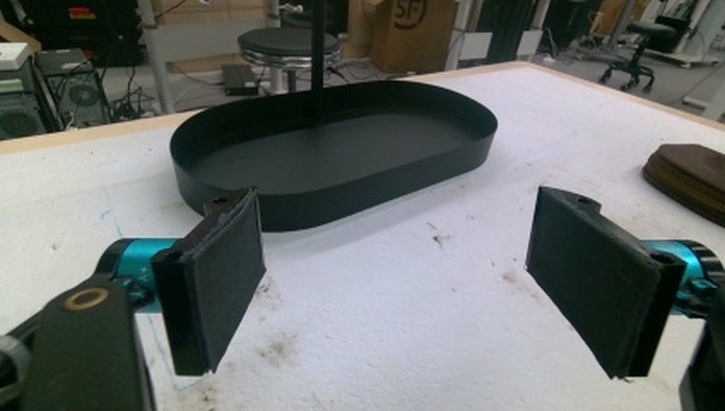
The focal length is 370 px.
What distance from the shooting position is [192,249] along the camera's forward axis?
0.228ft

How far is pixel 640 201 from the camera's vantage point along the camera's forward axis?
0.315 metres

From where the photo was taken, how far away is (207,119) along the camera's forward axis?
304mm

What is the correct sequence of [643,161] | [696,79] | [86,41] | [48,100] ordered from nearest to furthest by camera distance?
1. [643,161]
2. [48,100]
3. [86,41]
4. [696,79]

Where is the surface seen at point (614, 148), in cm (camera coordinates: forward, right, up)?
(40.2, 27.8, 6.2)

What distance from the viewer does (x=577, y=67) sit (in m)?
3.182

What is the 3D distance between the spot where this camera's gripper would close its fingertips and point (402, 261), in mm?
120

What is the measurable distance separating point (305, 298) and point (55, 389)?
0.155 metres

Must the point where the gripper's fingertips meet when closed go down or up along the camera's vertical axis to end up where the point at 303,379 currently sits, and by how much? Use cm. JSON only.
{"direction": "down", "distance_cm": 7.0}

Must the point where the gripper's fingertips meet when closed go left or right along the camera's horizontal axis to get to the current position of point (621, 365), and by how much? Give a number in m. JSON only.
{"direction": "right", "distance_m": 0.041}

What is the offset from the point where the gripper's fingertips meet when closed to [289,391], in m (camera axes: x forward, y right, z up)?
(0.045, -0.041, -0.073)

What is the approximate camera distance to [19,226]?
0.221 m

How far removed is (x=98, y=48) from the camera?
2.065m

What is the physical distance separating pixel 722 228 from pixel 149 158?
0.463m

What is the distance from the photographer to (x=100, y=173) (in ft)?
0.898

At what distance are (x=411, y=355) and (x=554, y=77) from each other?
0.606 metres

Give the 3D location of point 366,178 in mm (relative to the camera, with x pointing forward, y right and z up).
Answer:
(250, 4, 17)

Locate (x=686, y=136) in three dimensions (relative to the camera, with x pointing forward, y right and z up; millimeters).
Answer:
(452, 400, 84)

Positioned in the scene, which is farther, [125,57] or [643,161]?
[125,57]

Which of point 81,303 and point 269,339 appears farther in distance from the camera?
point 269,339

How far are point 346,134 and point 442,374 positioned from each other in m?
0.247

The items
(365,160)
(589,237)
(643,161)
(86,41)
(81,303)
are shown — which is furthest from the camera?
(86,41)

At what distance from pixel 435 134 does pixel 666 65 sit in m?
4.462

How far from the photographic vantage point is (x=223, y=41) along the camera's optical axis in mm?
1619

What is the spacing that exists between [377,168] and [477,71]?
0.452 m

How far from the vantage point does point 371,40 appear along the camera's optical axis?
8.685 ft

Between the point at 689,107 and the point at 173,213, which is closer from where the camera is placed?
the point at 173,213
